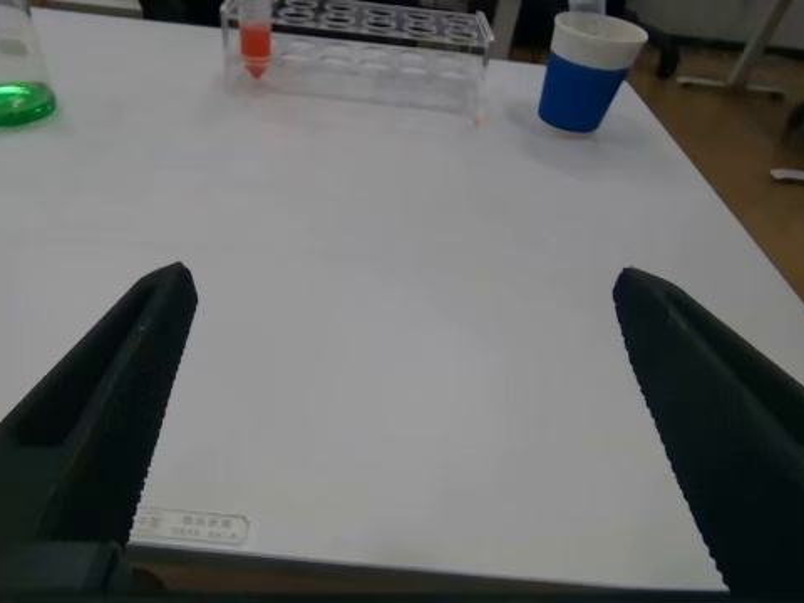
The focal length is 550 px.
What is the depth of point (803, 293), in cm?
154.2
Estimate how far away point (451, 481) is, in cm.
24.3
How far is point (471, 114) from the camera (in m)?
0.518
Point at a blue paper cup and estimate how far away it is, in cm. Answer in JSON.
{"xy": [597, 41], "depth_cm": 43.4}
